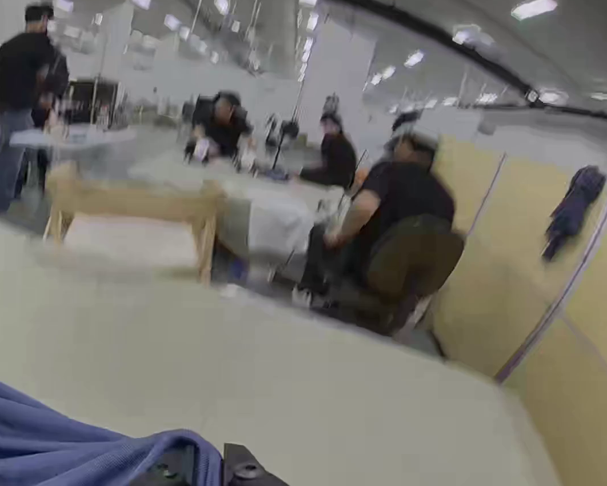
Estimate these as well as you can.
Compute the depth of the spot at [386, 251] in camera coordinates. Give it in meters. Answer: 1.276 m.
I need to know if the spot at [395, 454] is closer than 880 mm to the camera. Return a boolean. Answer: True
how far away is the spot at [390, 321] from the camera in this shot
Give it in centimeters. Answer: 147.9 cm.
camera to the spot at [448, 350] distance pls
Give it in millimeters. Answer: 1818 mm.
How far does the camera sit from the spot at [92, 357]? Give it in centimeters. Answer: 45.2 cm.
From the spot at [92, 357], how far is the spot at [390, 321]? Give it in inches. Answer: 51.2 in.
